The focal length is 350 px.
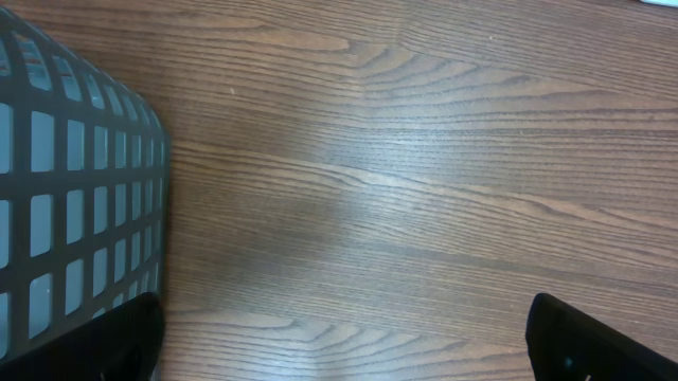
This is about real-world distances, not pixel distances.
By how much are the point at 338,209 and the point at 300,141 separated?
0.251ft

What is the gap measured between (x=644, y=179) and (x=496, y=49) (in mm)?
211

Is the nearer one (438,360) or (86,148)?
(86,148)

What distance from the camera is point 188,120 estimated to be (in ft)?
1.079

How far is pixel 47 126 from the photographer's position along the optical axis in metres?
0.148

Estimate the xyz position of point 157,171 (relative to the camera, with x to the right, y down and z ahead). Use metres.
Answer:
(-0.155, -0.017, 0.290)

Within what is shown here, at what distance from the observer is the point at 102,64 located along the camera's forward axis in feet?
1.053

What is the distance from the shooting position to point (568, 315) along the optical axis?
74mm

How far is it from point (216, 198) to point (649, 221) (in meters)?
0.452

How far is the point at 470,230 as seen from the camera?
0.353 metres

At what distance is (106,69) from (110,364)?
0.336 m

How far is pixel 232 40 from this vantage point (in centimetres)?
32.6

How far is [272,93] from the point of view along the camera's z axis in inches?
13.06

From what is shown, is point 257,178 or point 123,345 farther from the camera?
point 257,178

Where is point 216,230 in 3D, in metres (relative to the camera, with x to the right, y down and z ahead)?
(-0.122, 0.038, 0.338)

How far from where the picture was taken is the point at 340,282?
0.349 meters

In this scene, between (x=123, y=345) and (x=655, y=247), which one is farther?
(x=655, y=247)

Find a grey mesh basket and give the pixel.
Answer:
[64,191]
